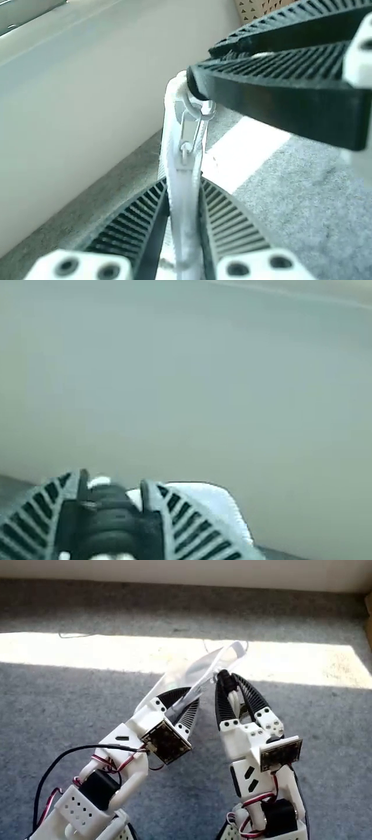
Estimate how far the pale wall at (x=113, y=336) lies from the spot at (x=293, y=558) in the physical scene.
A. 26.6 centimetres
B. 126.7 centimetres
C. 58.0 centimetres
A.

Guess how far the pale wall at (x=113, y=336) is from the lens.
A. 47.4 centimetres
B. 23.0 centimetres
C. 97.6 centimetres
A.

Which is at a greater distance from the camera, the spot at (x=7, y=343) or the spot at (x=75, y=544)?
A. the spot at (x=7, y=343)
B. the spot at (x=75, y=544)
A.

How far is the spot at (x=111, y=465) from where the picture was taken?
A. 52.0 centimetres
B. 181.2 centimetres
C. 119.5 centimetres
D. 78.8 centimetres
A.

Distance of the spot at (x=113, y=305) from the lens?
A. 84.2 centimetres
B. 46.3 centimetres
B.

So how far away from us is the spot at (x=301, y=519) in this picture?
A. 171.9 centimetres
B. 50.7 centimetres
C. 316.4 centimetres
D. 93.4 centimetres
B.

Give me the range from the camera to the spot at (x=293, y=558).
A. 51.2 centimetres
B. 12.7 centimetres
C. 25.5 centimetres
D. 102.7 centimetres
A.

